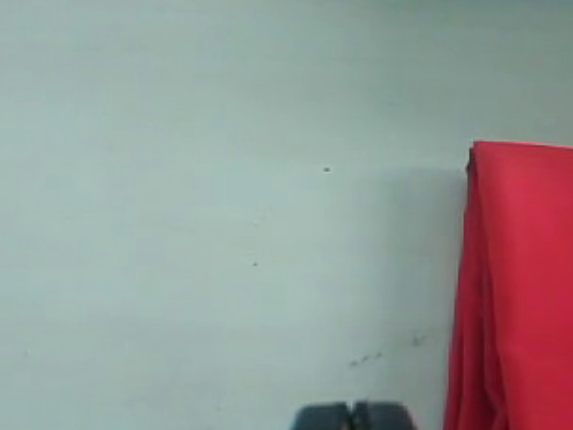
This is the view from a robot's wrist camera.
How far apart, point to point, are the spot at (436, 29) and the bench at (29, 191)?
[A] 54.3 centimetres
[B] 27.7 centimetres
[B]

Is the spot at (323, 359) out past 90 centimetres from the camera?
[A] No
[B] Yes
[A]

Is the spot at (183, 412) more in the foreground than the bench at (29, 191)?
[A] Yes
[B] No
[A]

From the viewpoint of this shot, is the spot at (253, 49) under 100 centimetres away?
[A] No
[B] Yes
[B]

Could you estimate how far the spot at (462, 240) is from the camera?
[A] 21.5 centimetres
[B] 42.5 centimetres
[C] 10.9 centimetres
[B]

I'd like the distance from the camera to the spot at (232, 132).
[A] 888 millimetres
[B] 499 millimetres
[B]

